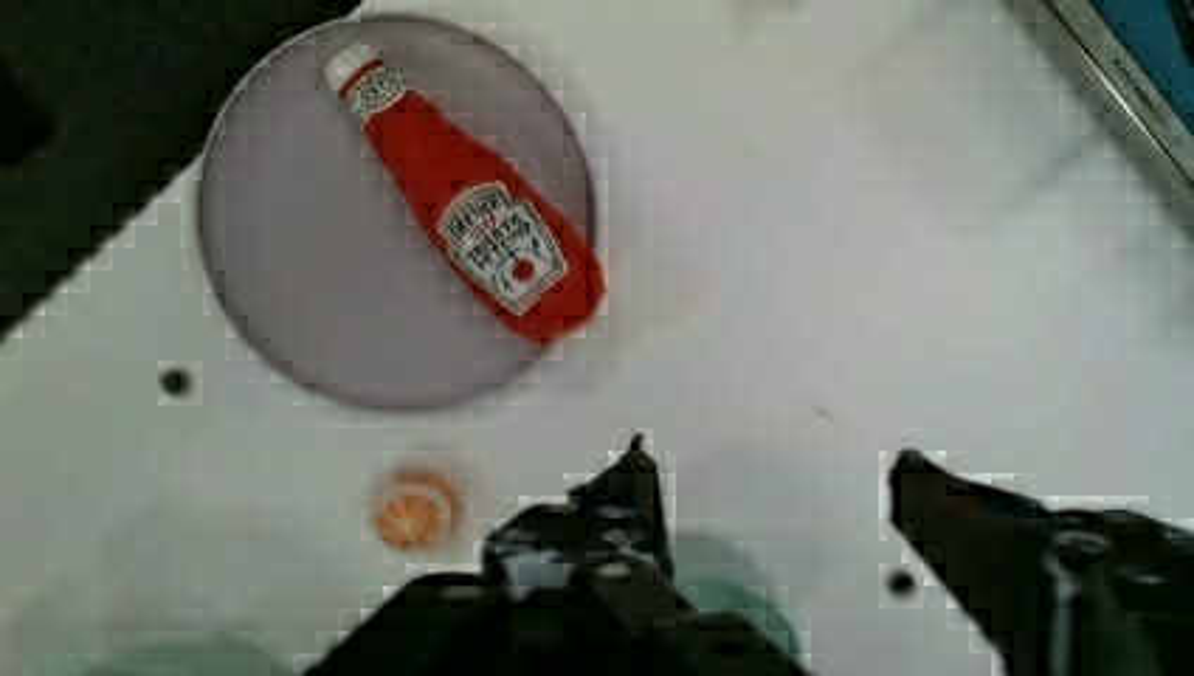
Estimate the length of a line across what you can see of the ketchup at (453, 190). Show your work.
Real size ≈ 20.5 cm
Endpoints: (329, 66), (584, 321)
Size in pixels = sqrt((584 - 329)^2 + (321 - 66)^2) = 361 px
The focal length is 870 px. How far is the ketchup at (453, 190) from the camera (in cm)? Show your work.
Depth = focal length * real size / size in pixels = 870 * 20.5 / 361 = 49.4 cm
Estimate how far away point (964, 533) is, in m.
0.152
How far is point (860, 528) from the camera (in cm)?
54.1
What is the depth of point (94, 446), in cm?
52.7
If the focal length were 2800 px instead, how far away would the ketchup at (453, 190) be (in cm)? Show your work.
Depth = focal length * real size / size in pixels = 2800 * 20.5 / 361 = 159.0 cm
